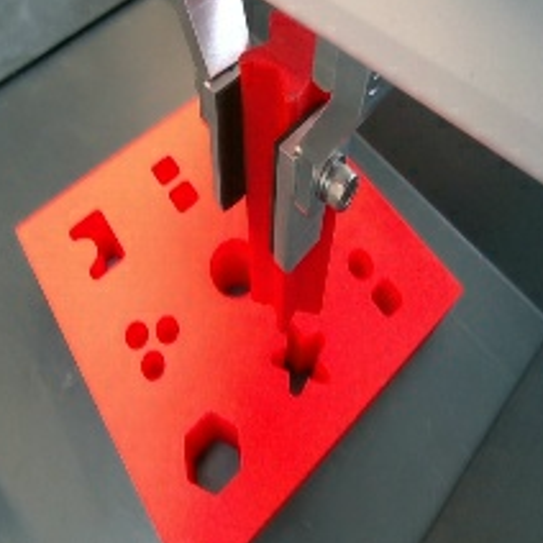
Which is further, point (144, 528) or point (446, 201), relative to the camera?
point (446, 201)

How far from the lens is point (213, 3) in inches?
5.02

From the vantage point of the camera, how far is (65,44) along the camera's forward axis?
0.44m

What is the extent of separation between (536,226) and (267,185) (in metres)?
0.26

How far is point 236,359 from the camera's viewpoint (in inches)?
10.03

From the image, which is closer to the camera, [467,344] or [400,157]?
[467,344]

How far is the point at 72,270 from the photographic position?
10.71 inches

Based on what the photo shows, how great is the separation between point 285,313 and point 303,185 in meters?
0.08

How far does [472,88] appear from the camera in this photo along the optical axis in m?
0.07

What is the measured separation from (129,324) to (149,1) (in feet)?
1.13

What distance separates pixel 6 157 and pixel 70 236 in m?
0.15

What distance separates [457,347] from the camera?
1.060 ft

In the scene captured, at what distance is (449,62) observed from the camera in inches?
2.58

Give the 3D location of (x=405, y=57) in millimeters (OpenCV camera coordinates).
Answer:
(22, -27, 69)

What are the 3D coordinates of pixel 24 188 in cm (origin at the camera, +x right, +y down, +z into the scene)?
(-23.1, -5.8, 35.9)

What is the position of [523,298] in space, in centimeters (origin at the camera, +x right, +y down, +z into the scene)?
(21.0, 1.7, 34.4)

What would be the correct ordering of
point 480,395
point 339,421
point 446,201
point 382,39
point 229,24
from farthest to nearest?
point 446,201 > point 480,395 > point 339,421 > point 229,24 > point 382,39

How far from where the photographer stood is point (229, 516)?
219 mm

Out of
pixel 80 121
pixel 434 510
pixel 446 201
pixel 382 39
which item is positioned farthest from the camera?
pixel 80 121

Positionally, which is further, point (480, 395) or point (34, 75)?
point (34, 75)

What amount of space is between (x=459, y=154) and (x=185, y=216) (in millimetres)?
227

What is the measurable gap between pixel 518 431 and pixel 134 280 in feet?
0.91

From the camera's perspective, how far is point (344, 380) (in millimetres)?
254
